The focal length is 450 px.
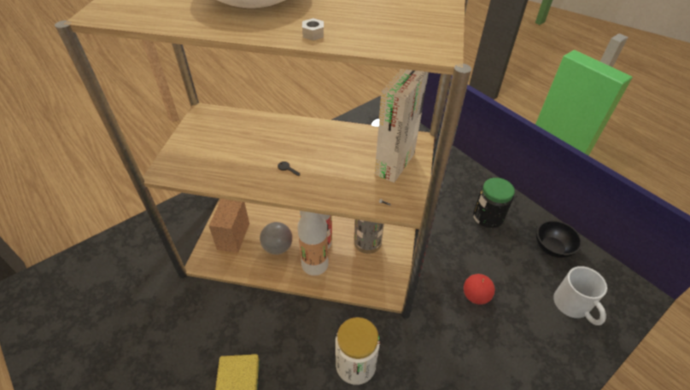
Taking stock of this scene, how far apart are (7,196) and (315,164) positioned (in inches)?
84.36

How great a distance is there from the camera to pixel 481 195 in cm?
105.2

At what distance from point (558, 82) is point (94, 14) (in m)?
2.072

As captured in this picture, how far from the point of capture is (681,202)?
223.3cm

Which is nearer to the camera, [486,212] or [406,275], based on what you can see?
[406,275]

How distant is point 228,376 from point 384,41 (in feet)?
2.125

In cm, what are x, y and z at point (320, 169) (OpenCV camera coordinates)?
(-4.4, -4.6, 80.5)

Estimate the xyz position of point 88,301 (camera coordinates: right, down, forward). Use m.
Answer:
(-0.546, 0.227, 0.952)

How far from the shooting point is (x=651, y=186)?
2.306m

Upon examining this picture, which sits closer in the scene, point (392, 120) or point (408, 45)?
point (408, 45)

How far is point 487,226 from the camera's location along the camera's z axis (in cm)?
108.7

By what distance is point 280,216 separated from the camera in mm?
1102

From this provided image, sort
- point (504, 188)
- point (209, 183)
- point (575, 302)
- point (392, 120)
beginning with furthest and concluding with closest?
point (504, 188)
point (575, 302)
point (209, 183)
point (392, 120)

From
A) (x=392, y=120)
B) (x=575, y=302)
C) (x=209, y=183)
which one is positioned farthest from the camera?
(x=575, y=302)

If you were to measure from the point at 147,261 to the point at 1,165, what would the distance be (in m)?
1.940

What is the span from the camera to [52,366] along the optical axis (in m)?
0.858

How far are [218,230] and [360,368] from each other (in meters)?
0.425

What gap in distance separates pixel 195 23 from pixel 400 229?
67.4 centimetres

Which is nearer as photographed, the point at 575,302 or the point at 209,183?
the point at 209,183

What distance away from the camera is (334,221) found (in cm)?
109.3

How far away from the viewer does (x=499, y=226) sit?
3.608 feet

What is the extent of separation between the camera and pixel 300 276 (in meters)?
0.986

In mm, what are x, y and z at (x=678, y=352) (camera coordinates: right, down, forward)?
(1279, 603, 1714)
